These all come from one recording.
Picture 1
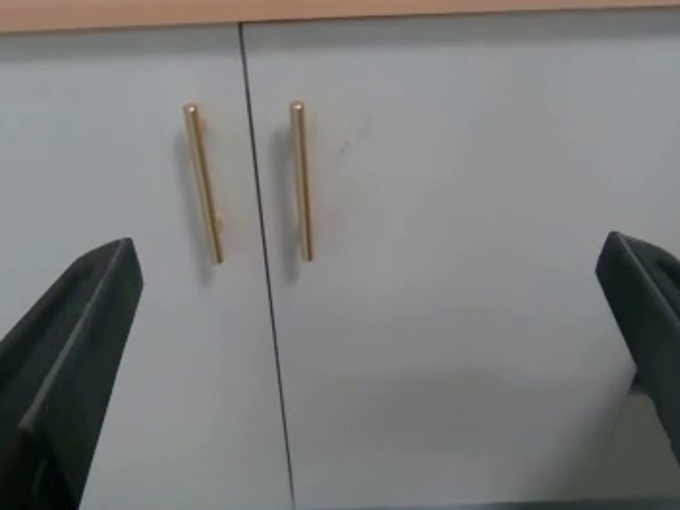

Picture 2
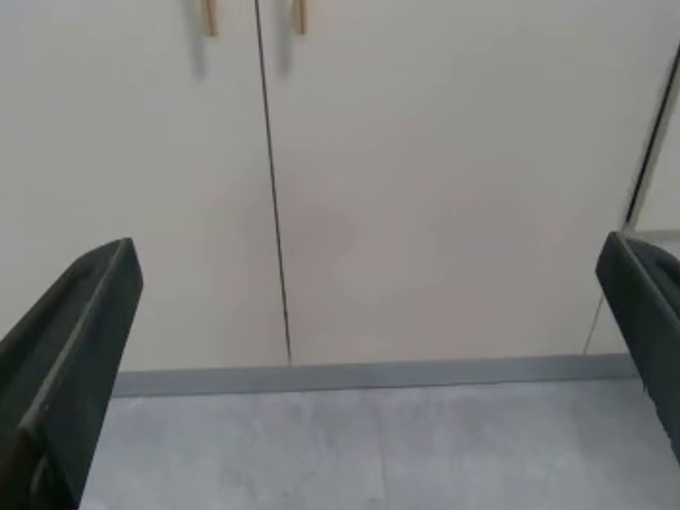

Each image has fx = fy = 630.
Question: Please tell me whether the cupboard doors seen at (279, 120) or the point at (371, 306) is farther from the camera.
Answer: point at (371, 306)

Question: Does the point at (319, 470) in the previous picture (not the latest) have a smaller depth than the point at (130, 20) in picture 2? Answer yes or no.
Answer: No

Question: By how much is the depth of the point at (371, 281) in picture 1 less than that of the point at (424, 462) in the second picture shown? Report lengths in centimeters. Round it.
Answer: 25

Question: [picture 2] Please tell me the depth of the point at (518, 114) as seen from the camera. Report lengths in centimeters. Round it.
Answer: 67

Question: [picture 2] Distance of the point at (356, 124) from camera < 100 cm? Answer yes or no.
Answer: Yes

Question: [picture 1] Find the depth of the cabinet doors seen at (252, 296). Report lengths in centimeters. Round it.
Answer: 62

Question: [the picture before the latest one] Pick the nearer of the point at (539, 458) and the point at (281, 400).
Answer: point at (281, 400)

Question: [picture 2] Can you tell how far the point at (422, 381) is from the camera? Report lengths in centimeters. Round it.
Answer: 98

